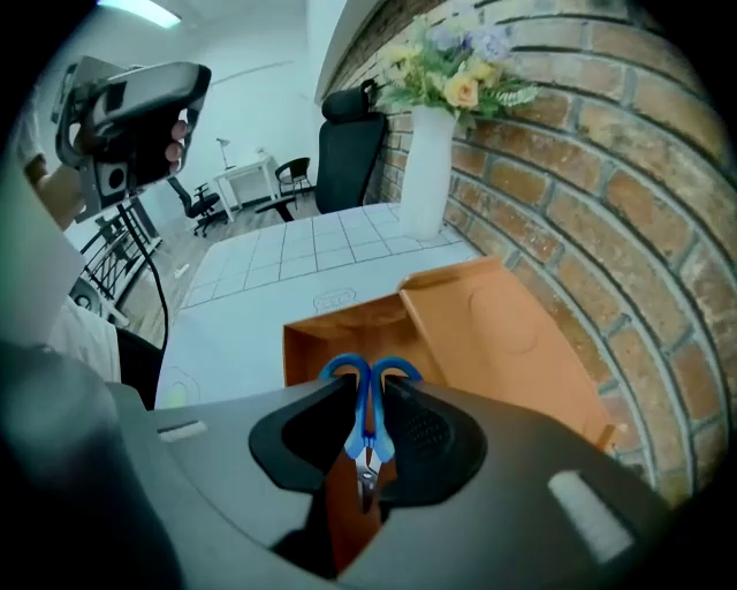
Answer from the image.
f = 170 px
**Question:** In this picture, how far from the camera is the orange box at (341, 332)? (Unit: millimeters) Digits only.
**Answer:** 197

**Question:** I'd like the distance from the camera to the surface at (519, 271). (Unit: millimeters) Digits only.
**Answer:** 229

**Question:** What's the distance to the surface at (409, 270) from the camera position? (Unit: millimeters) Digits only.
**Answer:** 287

